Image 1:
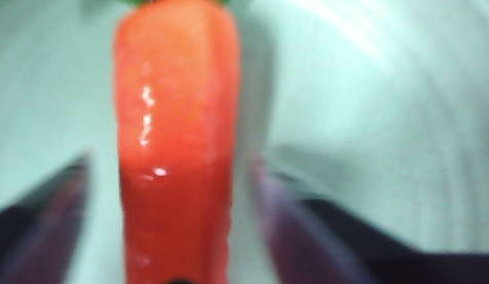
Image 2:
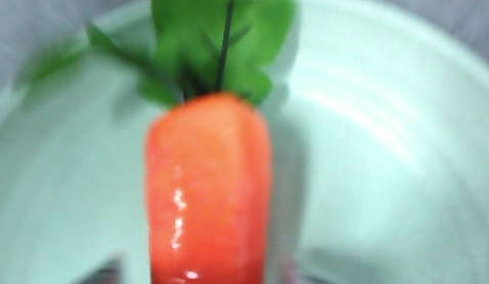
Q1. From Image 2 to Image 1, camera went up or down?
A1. down

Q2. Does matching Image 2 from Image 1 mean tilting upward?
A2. yes

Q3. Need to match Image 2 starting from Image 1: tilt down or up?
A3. up

